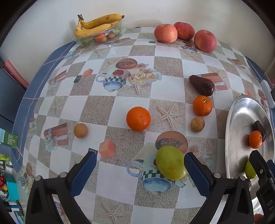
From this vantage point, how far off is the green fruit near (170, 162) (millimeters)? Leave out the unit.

117

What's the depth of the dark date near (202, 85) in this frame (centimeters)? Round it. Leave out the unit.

16

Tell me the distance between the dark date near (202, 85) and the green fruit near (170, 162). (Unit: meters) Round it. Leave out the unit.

0.15

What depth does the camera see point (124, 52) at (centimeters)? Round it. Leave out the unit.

24

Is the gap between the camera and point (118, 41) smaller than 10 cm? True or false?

false

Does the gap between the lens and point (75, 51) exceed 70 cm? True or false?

false

